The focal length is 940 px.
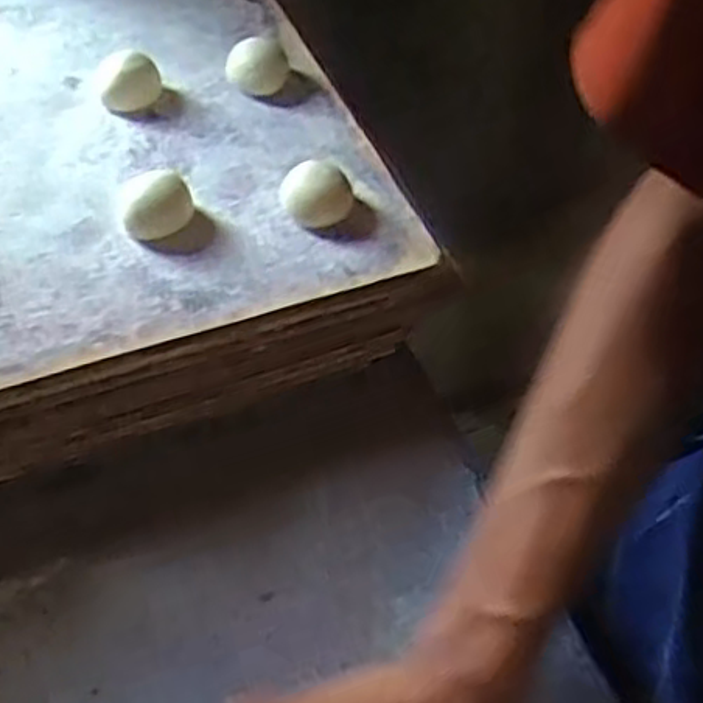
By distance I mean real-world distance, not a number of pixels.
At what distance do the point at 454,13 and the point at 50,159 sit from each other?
0.607 metres

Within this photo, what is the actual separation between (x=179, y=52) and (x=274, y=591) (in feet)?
1.265

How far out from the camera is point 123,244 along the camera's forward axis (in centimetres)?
53.5

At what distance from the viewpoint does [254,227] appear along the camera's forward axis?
555 millimetres

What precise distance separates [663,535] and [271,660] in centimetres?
23.0

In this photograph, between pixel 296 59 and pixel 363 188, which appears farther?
pixel 296 59

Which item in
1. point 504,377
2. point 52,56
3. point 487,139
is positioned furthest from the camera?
point 504,377

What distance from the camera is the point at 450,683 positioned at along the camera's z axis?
0.430 meters

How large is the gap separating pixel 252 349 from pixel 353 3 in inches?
22.40

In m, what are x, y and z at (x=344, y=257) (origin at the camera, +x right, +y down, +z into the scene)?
(-0.004, -0.055, 0.545)

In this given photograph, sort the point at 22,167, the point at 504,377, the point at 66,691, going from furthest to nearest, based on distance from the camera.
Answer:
the point at 504,377
the point at 22,167
the point at 66,691

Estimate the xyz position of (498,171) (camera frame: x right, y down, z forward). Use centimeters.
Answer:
(20.2, -24.8, 129.3)

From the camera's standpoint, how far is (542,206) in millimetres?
1386

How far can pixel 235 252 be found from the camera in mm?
541

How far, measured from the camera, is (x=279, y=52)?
62.4 cm

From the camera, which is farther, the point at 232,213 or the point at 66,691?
the point at 232,213

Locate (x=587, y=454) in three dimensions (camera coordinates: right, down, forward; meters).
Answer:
(0.107, 0.047, 0.437)

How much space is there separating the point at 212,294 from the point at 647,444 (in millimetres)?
239

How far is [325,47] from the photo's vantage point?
98.7 centimetres

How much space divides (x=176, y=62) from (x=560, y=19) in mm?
665

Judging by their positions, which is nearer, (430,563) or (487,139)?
(430,563)

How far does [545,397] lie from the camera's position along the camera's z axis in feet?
1.485

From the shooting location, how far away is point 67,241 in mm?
538
